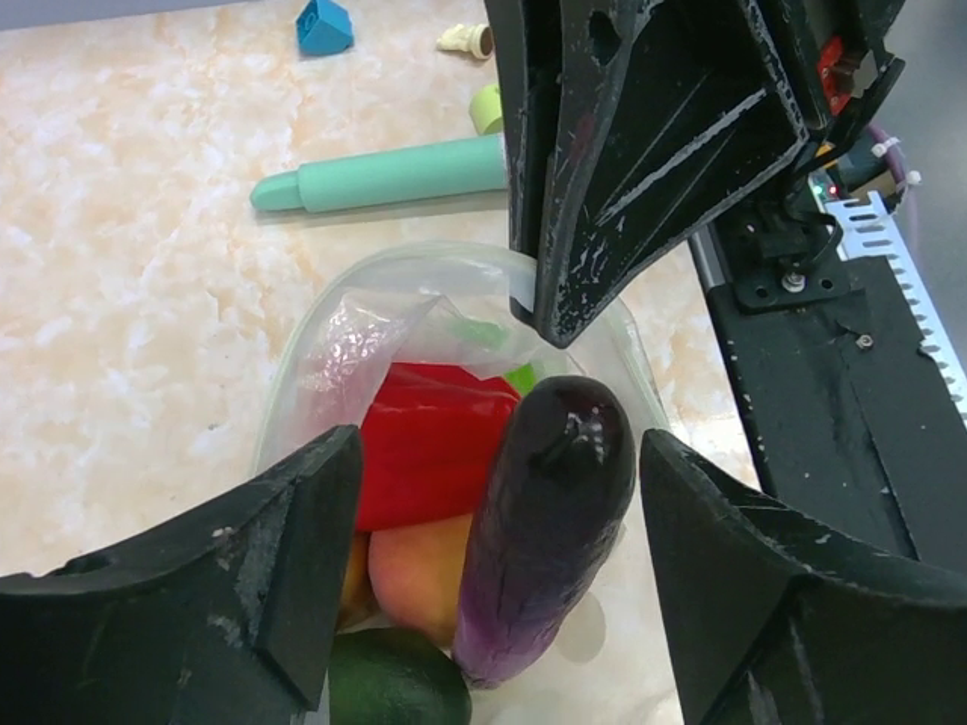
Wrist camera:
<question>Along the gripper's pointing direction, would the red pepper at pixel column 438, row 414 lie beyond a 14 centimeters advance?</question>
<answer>no</answer>
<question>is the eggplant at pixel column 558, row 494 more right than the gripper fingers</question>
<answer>yes</answer>
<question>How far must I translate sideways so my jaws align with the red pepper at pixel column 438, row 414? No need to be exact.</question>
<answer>2 centimeters left</answer>
